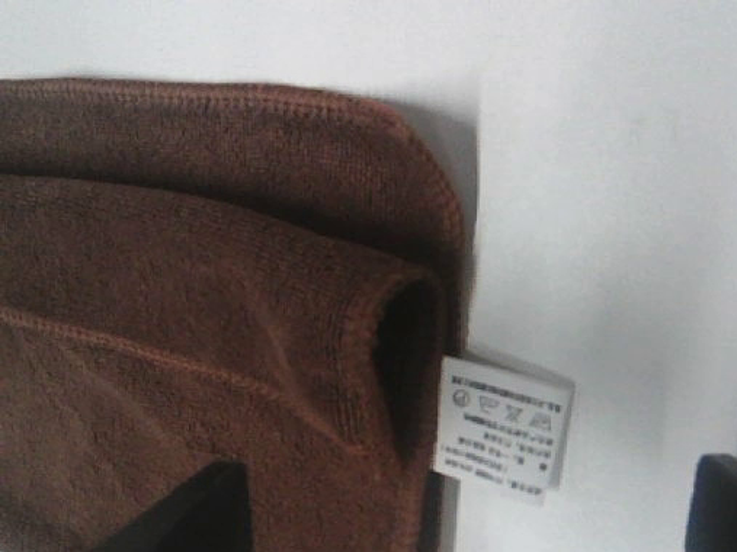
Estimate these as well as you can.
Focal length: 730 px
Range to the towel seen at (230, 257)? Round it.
14 centimetres

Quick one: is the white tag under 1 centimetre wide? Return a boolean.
false

